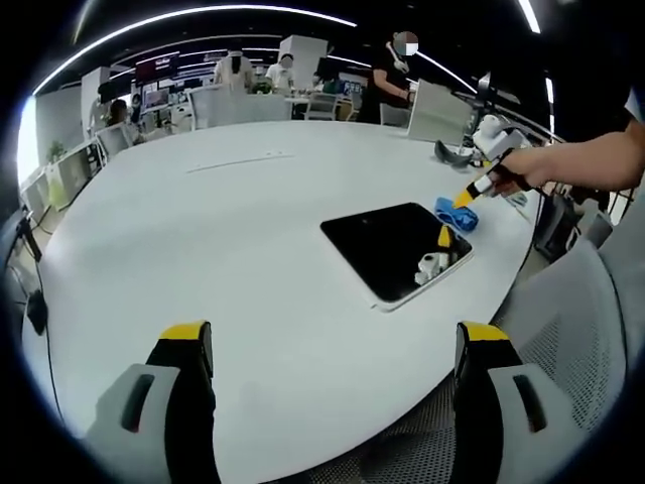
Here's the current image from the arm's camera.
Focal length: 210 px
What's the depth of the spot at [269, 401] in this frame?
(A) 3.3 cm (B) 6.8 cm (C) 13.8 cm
(C)
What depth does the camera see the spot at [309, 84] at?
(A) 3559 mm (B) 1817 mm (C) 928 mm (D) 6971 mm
(A)
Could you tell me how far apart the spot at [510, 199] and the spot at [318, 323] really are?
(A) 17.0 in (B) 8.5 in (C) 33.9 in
(C)
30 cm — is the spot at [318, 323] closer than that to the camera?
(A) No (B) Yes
(B)
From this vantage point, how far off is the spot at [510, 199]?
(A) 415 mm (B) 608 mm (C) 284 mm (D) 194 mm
(B)
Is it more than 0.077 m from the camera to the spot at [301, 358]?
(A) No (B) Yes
(B)
